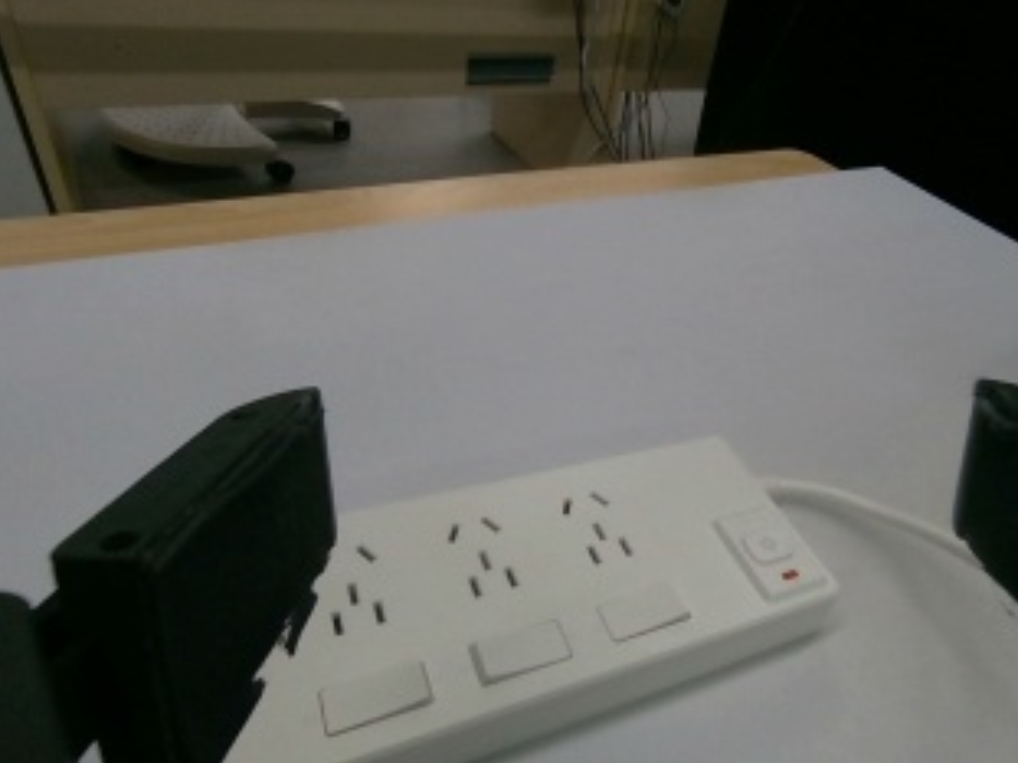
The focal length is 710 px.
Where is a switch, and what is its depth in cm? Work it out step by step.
Pixel: (364, 699)
Opposite edges: (324, 713), (426, 679)
Size in the image = √((426 - 324)² + (713 - 679)²) = 108 px
Actual size ≈ 2.9 cm
Distance from the camera = focal length × actual size / size in the image = 710 × 2.9 / 108 = 19.1 cm
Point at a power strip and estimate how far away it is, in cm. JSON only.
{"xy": [538, 594], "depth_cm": 23.6}
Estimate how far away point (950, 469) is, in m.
0.356
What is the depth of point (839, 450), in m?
0.356
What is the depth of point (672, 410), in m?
0.361
